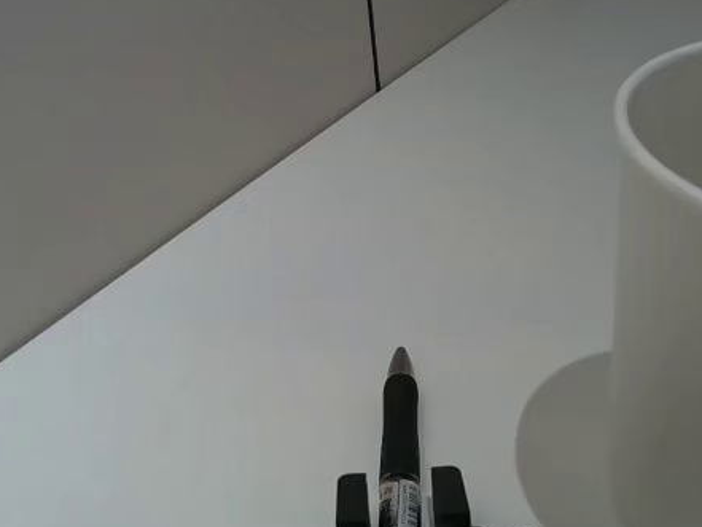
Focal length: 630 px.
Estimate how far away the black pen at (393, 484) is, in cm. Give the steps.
Physical span ≈ 1.1 cm
Opposite edges: (379, 484), (419, 484)
Apparent span = 419 − 379 = 40 px
Depth = focal length × physical span / apparent span = 630 × 1.1 / 40 = 17.3 cm
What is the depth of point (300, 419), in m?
0.212
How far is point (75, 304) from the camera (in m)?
0.275
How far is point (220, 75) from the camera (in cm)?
30.8
